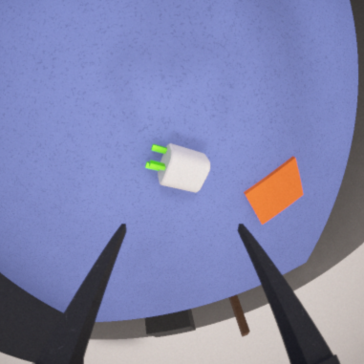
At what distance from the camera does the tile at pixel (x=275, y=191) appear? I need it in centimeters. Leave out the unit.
27.9
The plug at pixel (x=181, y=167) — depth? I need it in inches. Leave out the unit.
7.3
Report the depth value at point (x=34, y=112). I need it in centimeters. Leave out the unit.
15.1
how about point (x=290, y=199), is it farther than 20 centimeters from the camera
yes
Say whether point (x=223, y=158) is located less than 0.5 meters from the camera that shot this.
yes
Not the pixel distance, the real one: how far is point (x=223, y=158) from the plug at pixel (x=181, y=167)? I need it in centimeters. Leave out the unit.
7.2
